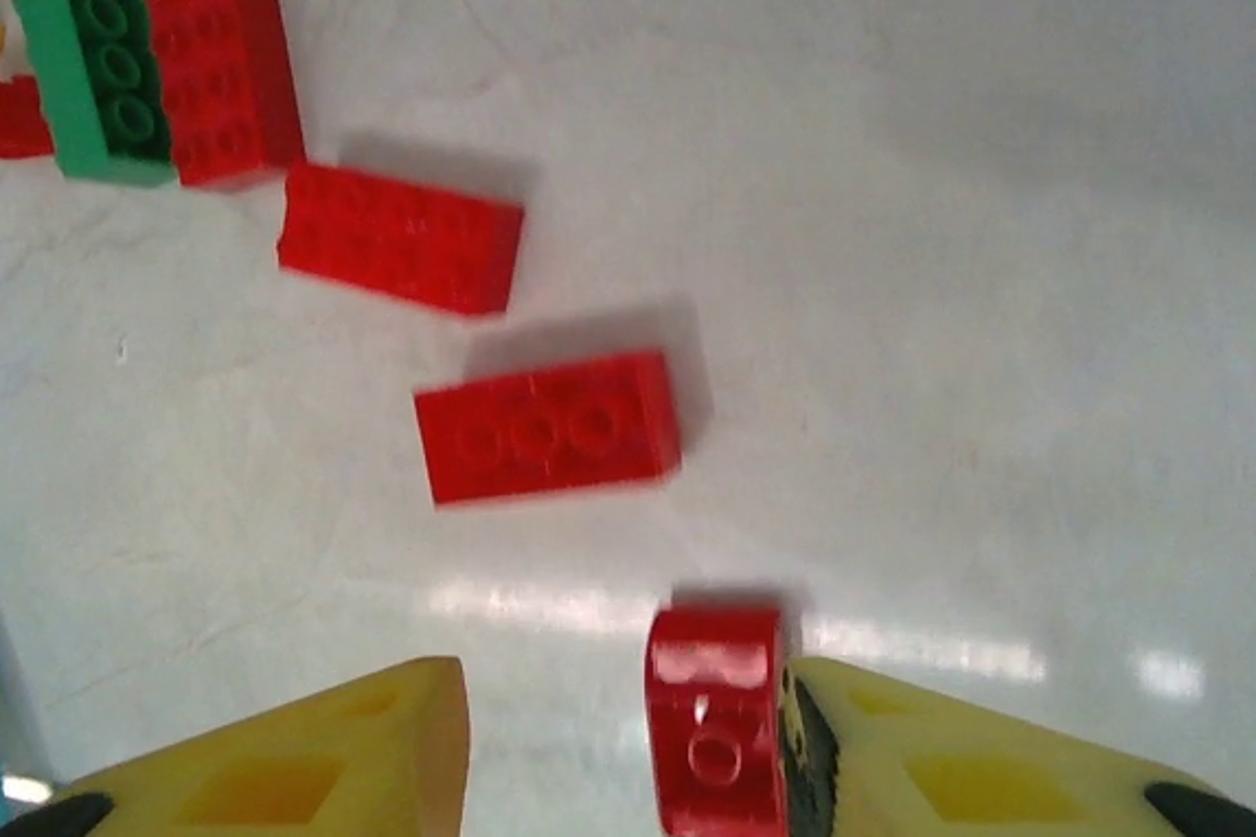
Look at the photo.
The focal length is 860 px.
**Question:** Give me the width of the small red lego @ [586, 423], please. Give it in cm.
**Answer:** 3.0 cm

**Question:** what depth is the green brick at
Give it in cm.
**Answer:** 24.6 cm

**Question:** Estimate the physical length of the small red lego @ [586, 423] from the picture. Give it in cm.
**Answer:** 6.6 cm

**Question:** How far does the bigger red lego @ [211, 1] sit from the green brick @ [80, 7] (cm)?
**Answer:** 4.3 cm

